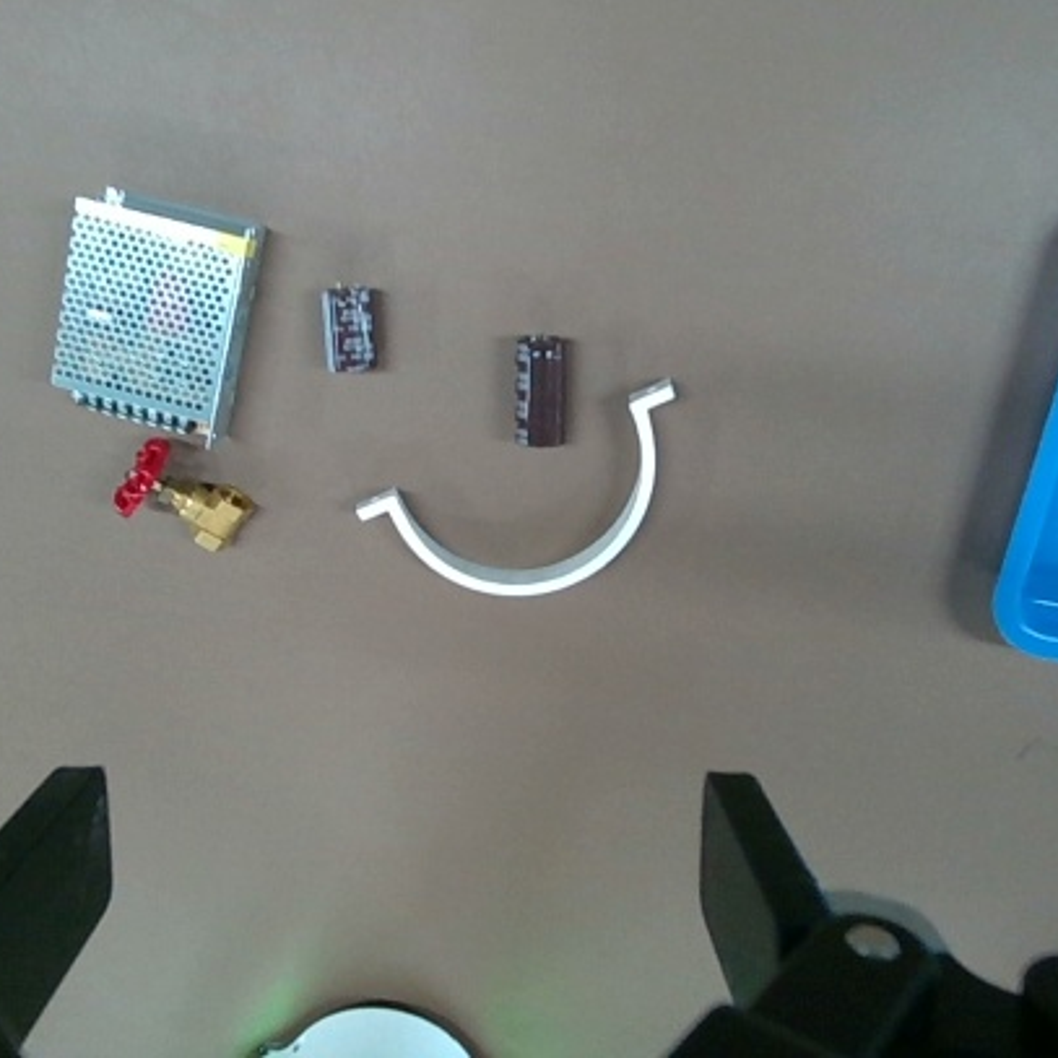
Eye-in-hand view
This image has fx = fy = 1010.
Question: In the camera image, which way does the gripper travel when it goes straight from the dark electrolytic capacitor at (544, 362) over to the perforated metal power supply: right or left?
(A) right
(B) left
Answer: (B) left

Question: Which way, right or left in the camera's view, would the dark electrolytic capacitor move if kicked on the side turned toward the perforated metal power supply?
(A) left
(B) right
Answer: (B) right

